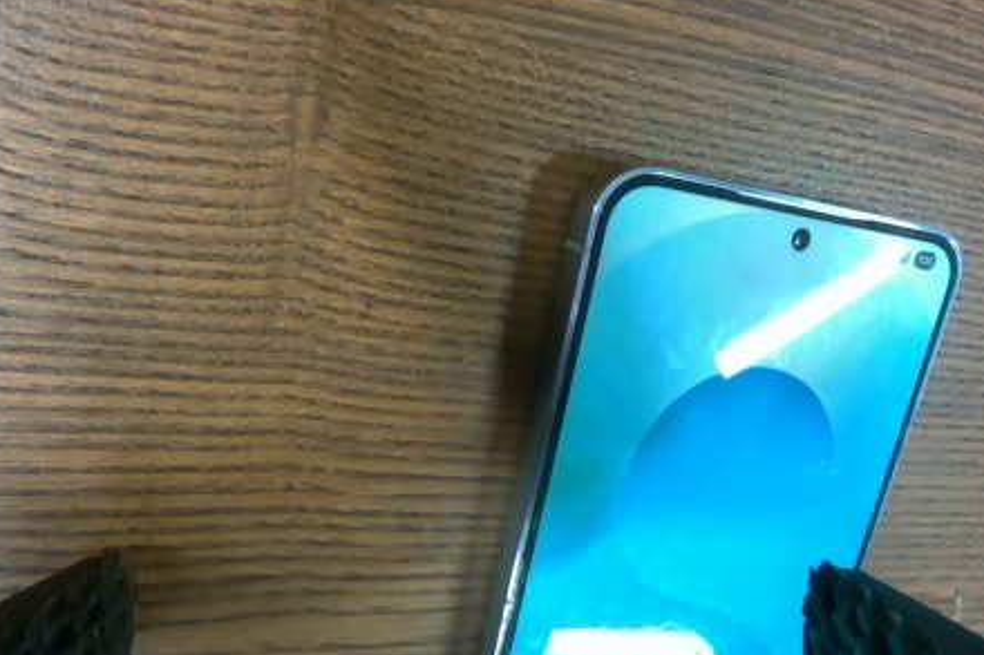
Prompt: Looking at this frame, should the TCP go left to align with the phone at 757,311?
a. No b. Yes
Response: a

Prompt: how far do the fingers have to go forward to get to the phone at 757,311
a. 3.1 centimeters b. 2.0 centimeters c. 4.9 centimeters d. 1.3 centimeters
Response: a

